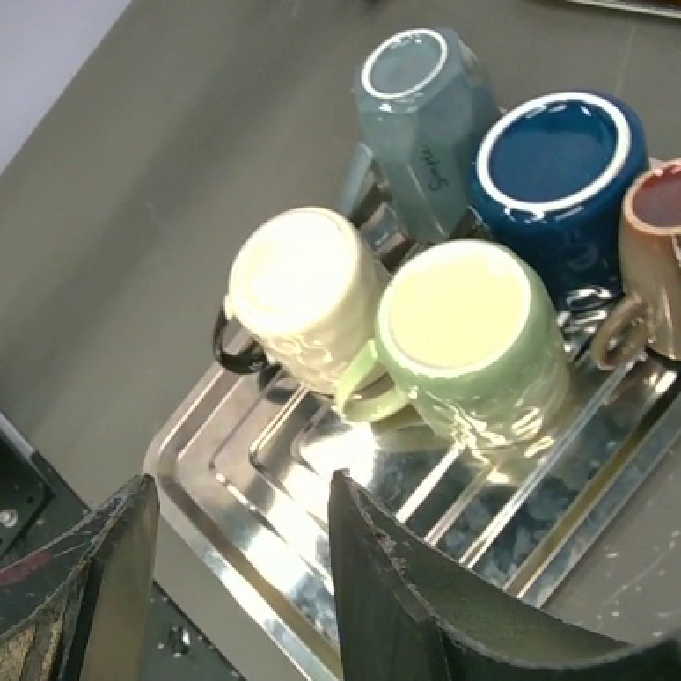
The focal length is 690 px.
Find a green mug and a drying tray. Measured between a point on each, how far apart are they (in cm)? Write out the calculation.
Green mug: pixel (465, 342), depth ≈ 31.7 cm
Drying tray: pixel (243, 461), depth ≈ 45.7 cm
Offset across the image ≈ 12.5 cm
Depth offset = 45.7 - 31.7 = 14.0 cm
Straight-line distance = √(offset across the image² + depth offset²) = √(12.5² + 14.0²) = 18.8 cm
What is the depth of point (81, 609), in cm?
8.1
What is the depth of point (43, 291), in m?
0.63
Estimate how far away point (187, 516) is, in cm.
45.2
